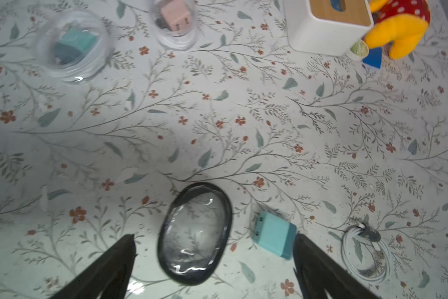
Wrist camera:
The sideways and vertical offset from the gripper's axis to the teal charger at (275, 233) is 0.071 m right and 0.093 m down.
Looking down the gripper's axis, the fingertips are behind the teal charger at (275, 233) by 0.078 m.
